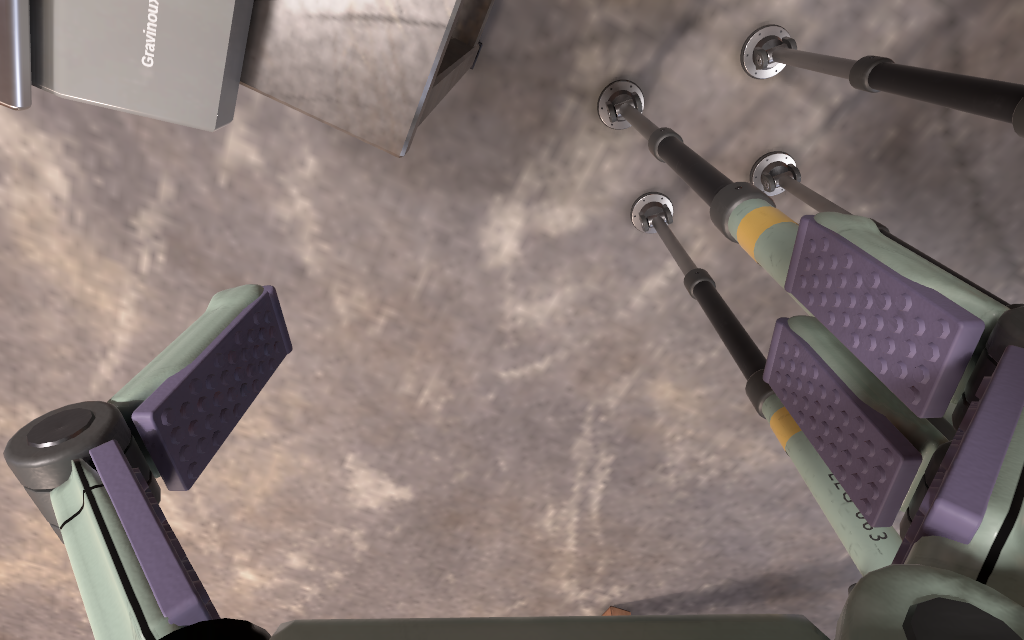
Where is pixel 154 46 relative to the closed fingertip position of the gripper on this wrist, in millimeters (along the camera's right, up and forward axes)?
(-236, 175, 216)

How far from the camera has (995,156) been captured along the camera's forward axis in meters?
1.17

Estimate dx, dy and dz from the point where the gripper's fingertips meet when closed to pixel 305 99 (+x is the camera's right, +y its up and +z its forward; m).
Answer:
(-0.162, 0.166, 0.277)

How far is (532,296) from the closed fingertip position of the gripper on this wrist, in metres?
1.23

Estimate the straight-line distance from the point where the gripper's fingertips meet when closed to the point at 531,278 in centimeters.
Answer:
120.6

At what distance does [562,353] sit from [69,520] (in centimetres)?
138.6

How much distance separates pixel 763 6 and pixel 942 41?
1.226 ft

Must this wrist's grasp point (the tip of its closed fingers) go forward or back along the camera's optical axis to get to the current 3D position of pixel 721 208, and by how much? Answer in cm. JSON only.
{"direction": "forward", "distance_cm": 38.8}

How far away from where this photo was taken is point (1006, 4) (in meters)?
1.03

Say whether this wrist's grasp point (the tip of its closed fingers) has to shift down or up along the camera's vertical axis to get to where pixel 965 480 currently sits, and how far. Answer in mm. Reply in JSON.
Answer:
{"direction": "down", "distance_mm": 18}

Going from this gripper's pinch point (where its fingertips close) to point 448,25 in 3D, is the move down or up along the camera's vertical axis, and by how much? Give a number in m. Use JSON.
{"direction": "up", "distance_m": 0.209}

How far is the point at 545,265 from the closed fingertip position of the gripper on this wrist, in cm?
119.3

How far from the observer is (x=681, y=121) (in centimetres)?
114.2

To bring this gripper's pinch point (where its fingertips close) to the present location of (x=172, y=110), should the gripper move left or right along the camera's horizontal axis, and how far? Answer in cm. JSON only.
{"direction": "left", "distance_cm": 24.3}

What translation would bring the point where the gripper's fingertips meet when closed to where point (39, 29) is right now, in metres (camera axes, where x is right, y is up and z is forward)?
(-0.289, 0.173, 0.191)

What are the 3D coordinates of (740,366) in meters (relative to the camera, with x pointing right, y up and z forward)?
(0.299, -0.061, 0.696)

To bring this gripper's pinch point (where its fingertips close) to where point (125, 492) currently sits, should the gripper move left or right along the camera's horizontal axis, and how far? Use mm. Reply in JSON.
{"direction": "left", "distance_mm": 56}

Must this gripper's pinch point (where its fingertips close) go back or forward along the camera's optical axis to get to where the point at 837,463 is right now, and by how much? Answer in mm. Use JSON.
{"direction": "back", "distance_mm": 23}

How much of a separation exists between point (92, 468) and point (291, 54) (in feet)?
1.30

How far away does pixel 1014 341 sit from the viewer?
0.07m
